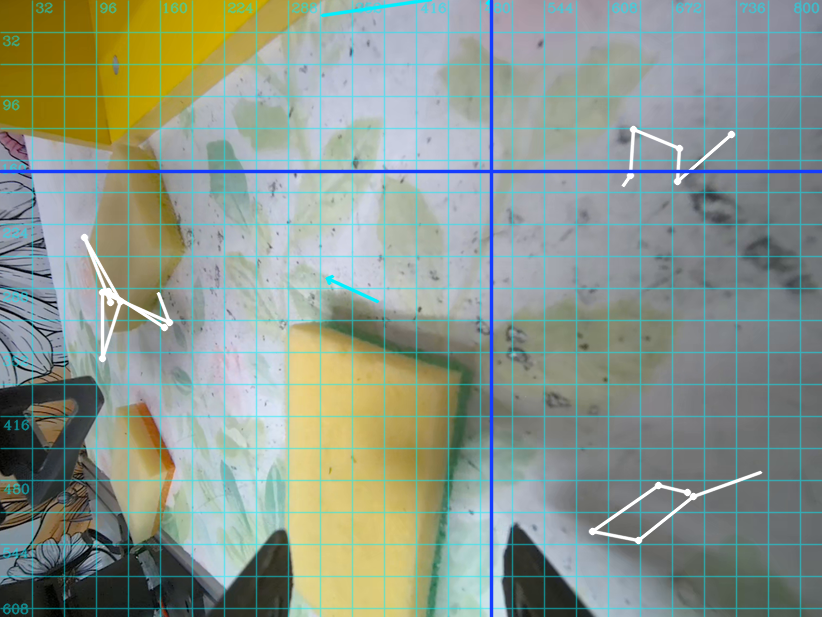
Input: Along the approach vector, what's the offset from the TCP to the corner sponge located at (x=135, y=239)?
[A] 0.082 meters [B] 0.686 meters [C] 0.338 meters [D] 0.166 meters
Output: D
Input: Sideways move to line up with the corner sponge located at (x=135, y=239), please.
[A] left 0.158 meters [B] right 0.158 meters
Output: A
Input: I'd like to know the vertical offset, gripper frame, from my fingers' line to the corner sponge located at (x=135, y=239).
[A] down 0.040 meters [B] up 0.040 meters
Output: B
